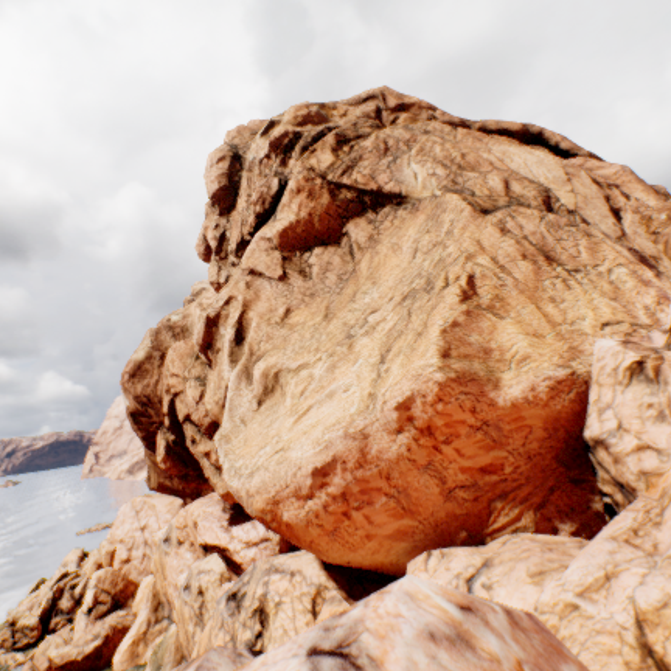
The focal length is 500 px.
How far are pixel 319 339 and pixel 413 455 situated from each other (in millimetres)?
5721

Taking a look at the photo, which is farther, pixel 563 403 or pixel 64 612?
pixel 64 612

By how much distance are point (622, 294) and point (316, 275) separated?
37.3 feet

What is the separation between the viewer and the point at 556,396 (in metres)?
16.0

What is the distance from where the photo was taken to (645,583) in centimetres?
984

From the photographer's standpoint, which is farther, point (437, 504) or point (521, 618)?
point (437, 504)

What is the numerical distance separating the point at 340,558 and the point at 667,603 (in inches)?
336

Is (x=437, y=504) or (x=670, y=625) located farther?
(x=437, y=504)

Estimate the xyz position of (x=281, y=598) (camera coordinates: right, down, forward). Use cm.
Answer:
(-184, 832, 1687)

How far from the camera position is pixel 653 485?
1296cm

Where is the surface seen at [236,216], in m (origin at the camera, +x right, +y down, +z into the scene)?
(-5.39, -6.49, 25.95)

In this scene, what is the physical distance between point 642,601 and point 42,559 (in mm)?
84266

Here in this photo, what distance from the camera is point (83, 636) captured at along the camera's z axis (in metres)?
39.5

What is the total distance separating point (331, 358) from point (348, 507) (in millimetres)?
4989

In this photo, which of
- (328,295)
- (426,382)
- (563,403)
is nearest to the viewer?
(426,382)

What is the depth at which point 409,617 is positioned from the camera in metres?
5.76

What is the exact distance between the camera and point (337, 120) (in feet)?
90.8

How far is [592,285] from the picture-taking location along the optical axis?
61.3ft

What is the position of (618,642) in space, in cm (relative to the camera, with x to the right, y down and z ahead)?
(452, 491, 941)

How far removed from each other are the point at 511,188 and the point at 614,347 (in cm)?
984

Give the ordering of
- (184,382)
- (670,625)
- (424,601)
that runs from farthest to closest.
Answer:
1. (184,382)
2. (670,625)
3. (424,601)

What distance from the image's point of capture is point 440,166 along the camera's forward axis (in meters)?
23.6

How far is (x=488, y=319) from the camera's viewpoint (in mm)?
17107
